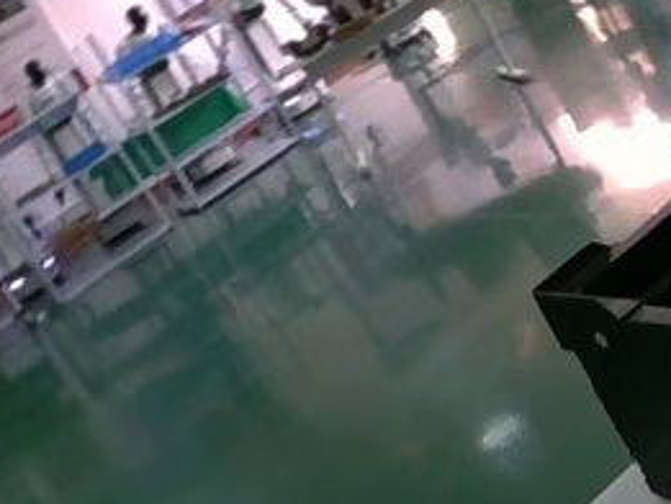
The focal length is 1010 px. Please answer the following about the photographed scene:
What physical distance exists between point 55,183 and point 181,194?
35.80 inches

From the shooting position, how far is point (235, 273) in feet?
17.031

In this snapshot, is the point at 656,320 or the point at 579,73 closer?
the point at 656,320

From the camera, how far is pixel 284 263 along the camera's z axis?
487.3 centimetres

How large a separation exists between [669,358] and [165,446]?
3304 mm

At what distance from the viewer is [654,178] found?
344.6 centimetres

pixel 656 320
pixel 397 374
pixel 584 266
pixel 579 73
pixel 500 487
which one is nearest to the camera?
pixel 656 320

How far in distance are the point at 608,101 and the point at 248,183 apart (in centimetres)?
311.4

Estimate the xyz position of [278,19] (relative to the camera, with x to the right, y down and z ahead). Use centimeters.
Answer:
(-42.8, -172.7, 745.3)

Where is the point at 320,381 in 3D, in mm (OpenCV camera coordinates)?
(-60, 446, 3512)

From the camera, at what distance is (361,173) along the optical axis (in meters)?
5.581

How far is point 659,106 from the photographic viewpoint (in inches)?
157.78

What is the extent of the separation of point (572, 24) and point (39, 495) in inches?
152.88

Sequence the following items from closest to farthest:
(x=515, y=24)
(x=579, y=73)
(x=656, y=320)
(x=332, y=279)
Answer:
(x=656, y=320) < (x=332, y=279) < (x=579, y=73) < (x=515, y=24)

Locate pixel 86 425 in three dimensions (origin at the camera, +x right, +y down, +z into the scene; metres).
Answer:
(-1.087, 0.754, 4.327)

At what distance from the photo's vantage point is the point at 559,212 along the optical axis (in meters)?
3.631

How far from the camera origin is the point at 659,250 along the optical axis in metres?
0.662

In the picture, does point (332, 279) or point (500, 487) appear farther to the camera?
point (332, 279)

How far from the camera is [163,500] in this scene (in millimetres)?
3332

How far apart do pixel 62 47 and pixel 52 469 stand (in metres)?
4.421

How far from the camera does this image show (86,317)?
19.575 ft

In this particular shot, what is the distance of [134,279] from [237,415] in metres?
2.749
